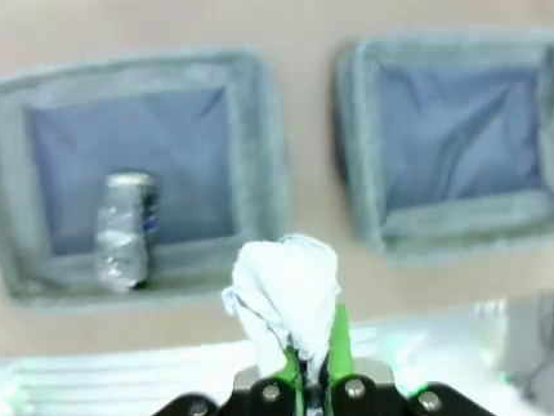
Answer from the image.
Prompt: Find which of the crumpled white paper ball @ <286, 283> and the spot at pixel <231, 77> lies farther from the camera.
Response: the spot at pixel <231, 77>

Prompt: Say the depth of the spot at pixel <490, 330>. Use centimeters.
Response: 71.9 centimeters

Prompt: which is nearer, the spot at pixel <128, 18> or the spot at pixel <403, 335>
Response: the spot at pixel <128, 18>

Prompt: Is distance camera to the spot at pixel <263, 177> smaller than 23 centimeters?
Response: no

Prompt: How far away does the spot at pixel <115, 302> sit from the point where this was shot, in centimeters?
Response: 41.9 centimeters

Prompt: Camera-to-spot at pixel <259, 35> range, in centimeters?
Response: 45.1 centimeters

